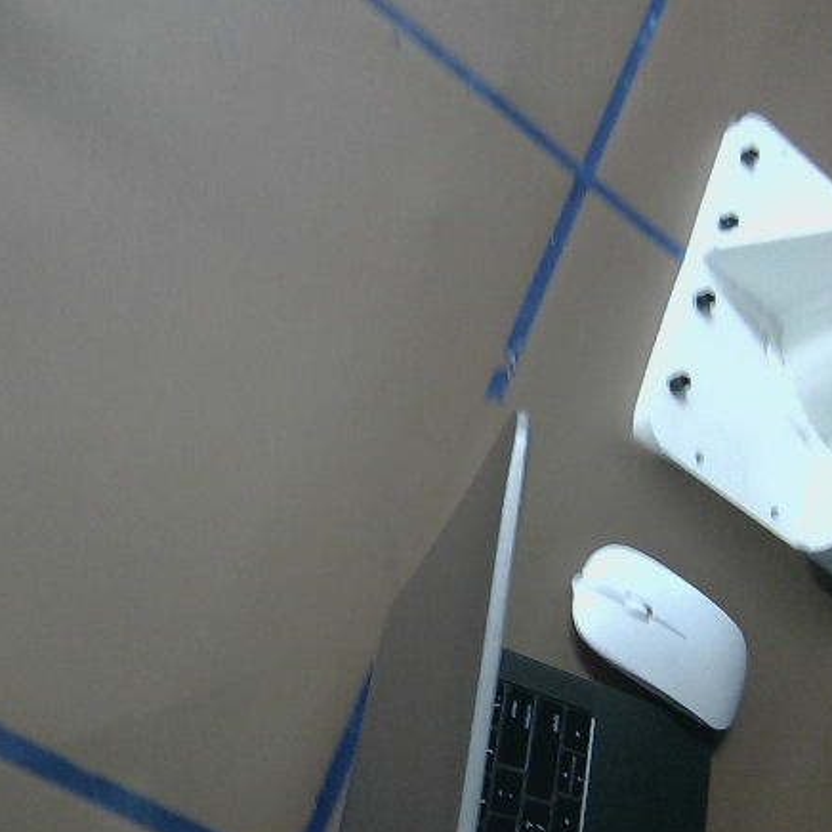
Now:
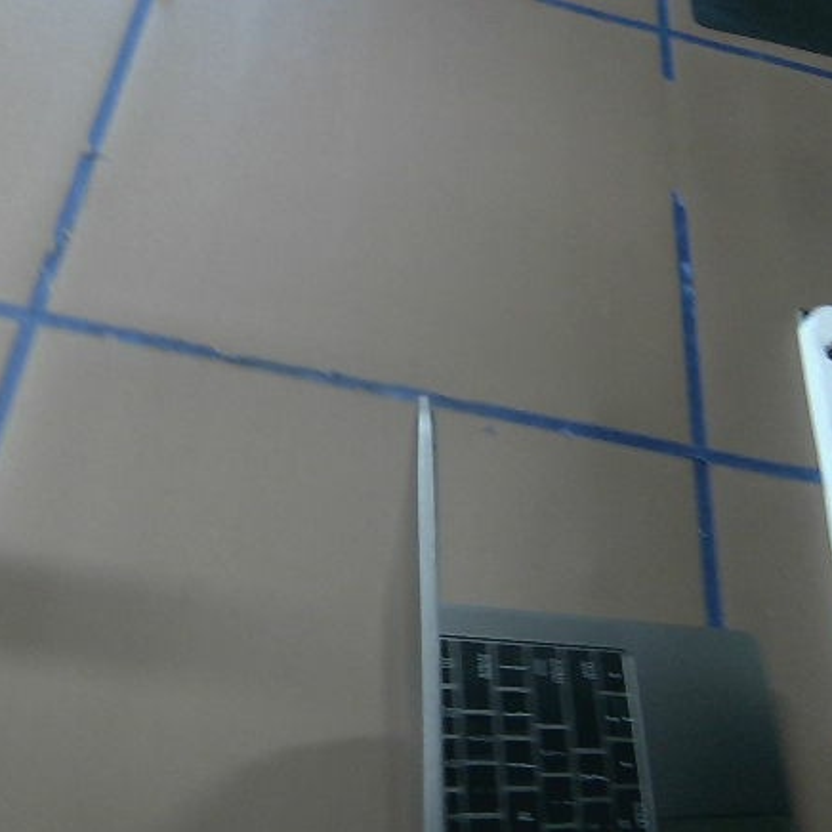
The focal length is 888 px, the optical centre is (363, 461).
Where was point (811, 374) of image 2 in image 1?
[720, 166]
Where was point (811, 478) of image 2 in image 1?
[676, 252]
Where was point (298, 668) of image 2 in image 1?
[94, 130]
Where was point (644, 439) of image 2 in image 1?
[539, 133]
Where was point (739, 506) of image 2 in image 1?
[598, 236]
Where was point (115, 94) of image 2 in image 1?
out of view
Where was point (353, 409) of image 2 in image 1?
out of view
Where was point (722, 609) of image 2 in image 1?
[539, 308]
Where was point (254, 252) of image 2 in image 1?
out of view
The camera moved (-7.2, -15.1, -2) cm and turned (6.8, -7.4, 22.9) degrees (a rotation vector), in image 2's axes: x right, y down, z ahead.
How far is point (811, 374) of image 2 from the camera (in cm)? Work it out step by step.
In image 1: (720, 166)
Lens distortion: small
Corrected for the turn = (720, 166) rotated by (-6.8, 7.4, -22.9) degrees = (712, 127)
Disparity in y = 127 - 374 = -247 px
Pixels from centre = 127 - 461 = -334 px
Depth = (focal length * move down - pixels from centre * move ahead) / disparity = (888 * (-15.1) - (-334) * (-2)) / (-247) = (-13408.8 - 668) / (-247) = -14076.8 / (-247) = 57.0 cm
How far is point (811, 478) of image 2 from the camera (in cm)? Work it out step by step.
In image 1: (676, 252)
Lens distortion: small
Corrected for the turn = (676, 252) rotated by (-6.8, 7.4, -22.9) degrees = (707, 222)
Disparity in y = 222 - 478 = -256 px
Pixels from centre = 222 - 461 = -239 px
Depth = (focal length * move down - pixels from centre * move ahead) / disparity = (888 * (-15.1) - (-239) * (-2)) / (-256) = (-13408.8 - 478) / (-256) = -13886.8 / (-256) = 54.2 cm
